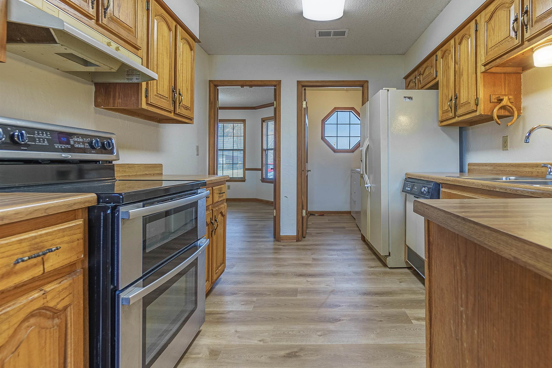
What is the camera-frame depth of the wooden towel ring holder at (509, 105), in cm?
198.6
